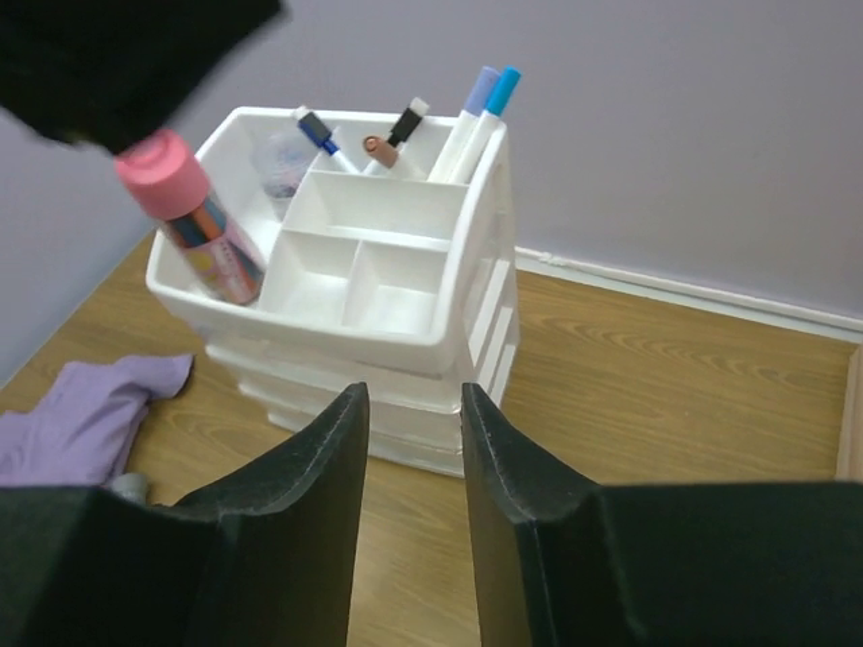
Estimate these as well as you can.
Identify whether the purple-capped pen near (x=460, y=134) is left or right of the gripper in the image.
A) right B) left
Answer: A
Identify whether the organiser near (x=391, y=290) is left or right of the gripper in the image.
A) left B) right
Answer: A
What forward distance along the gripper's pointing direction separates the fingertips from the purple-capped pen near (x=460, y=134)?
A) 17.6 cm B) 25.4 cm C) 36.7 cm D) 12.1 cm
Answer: B
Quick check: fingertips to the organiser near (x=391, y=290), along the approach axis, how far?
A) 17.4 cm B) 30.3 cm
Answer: A
